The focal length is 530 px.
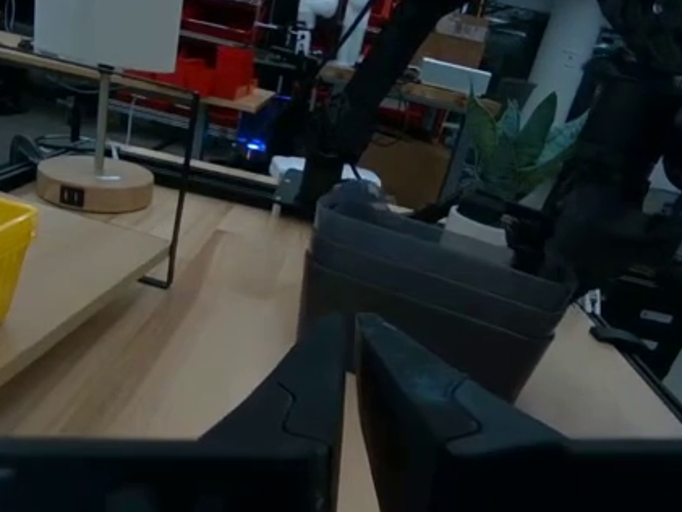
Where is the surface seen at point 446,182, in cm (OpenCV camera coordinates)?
(49.4, -35.0, 252.0)

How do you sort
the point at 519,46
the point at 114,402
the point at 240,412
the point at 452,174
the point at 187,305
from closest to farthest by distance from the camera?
1. the point at 240,412
2. the point at 114,402
3. the point at 187,305
4. the point at 452,174
5. the point at 519,46

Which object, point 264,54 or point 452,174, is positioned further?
point 264,54

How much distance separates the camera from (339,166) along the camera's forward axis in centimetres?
72.9

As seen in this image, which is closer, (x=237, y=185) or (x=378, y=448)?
(x=378, y=448)

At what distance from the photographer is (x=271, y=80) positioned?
2.982 meters

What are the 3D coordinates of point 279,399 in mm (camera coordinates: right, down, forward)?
(-8, 19, 68)

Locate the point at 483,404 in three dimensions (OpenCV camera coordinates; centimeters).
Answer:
(1.8, 1.9, 6.9)

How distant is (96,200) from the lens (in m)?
0.611

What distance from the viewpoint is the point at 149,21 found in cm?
57.3

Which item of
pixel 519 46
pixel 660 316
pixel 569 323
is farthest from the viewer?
pixel 519 46

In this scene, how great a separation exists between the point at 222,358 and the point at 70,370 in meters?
0.110

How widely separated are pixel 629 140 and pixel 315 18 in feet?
7.324

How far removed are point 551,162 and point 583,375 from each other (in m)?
0.255

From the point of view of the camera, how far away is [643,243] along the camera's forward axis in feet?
1.179

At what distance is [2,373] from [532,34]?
14.025 feet

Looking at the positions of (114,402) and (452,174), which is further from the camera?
(452,174)

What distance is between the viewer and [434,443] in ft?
0.208

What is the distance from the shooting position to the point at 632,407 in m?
0.493

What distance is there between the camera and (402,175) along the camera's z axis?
2573 mm

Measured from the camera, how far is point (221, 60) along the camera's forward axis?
217.4cm

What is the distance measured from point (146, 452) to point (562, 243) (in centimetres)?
40.1

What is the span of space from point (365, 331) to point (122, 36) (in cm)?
58.3
